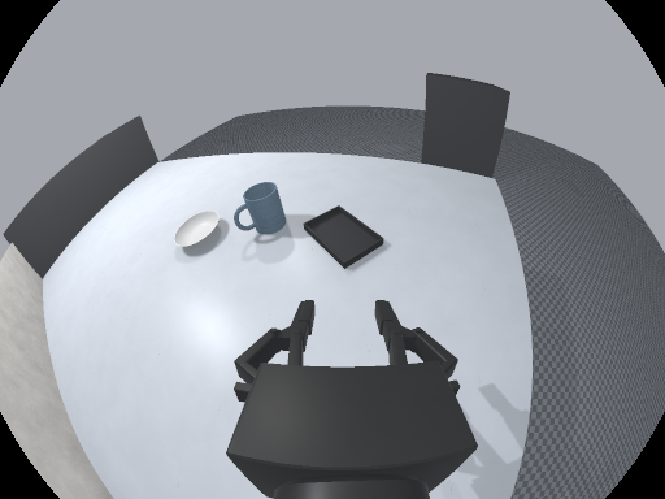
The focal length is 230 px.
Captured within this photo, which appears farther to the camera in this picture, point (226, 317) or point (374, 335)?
point (226, 317)

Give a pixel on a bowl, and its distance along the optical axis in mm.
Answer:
[196, 229], 512 mm

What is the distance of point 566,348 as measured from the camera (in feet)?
2.149

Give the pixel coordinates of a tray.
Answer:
[343,235]

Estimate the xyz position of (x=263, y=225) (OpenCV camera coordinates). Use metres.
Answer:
(-0.141, -0.049, 0.450)

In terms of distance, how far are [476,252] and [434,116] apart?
1656 millimetres

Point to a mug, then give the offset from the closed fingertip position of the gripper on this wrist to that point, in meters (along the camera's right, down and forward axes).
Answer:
(263, 209), offset (-0.144, -0.124, 0.240)

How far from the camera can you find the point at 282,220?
1.544 ft

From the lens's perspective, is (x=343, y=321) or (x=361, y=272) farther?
(x=361, y=272)

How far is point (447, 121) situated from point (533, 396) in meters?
1.907

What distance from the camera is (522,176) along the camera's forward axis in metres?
1.787

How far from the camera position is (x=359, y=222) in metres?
0.446

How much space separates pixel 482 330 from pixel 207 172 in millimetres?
980

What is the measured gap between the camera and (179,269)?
42.4 centimetres

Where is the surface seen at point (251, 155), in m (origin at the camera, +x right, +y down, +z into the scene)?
(-0.324, -0.376, 0.827)

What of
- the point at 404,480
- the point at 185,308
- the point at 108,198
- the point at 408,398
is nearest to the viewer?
the point at 404,480

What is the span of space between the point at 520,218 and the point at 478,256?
1.536 metres

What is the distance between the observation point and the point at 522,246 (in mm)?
1160

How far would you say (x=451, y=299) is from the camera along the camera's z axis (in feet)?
1.047

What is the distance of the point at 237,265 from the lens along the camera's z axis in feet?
1.363
